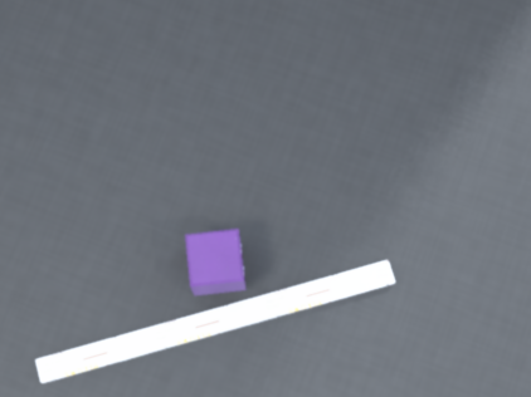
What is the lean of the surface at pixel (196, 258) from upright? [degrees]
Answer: 89
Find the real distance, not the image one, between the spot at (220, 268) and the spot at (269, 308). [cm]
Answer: 3.5
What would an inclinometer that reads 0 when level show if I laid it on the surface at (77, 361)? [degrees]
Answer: 0
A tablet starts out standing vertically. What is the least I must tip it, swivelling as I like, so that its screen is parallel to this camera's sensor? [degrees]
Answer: 73
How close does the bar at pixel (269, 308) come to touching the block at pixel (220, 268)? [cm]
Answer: 0.6
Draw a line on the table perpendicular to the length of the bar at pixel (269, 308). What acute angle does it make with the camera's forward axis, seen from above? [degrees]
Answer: 16
